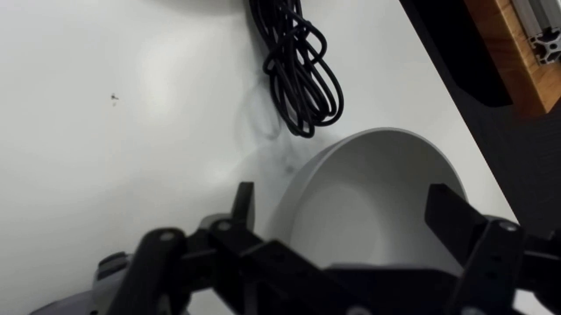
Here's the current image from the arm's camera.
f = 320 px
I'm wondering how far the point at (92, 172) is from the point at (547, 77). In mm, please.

approximately 481 millimeters

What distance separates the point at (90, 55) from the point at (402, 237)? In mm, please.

approximately 292 millimeters

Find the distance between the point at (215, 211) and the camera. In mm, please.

approximately 243 millimeters

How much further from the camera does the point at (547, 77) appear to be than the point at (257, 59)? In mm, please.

approximately 114 millimeters

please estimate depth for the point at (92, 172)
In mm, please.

approximately 212 millimeters

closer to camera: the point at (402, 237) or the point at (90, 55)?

the point at (90, 55)

